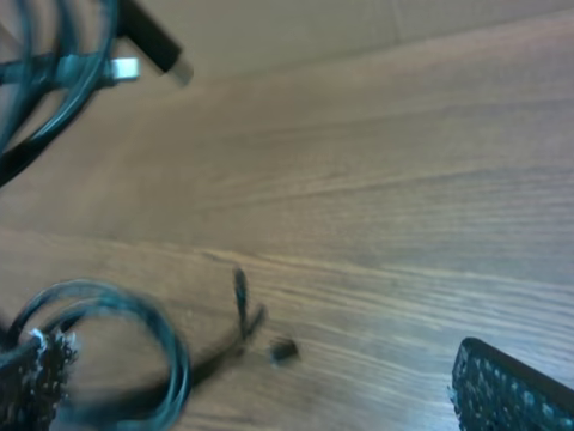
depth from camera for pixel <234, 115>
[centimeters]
around 65 centimeters
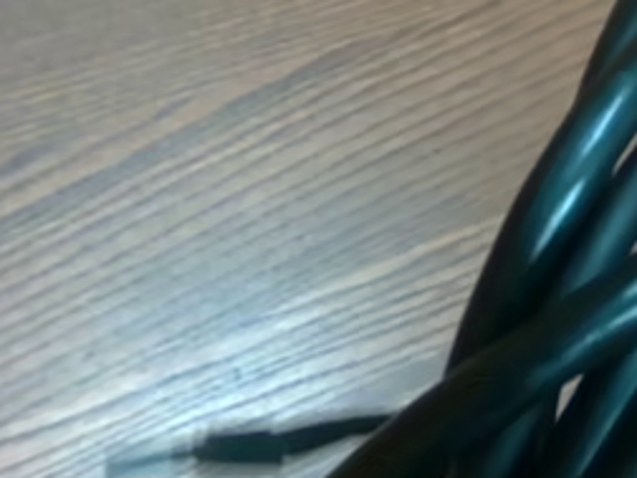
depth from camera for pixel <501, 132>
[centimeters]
around 46 centimeters
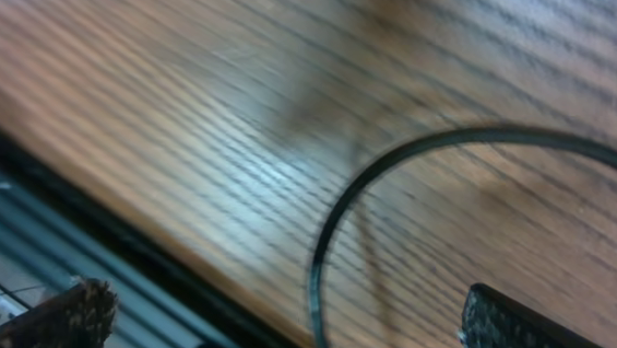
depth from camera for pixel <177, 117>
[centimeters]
around 14 centimeters
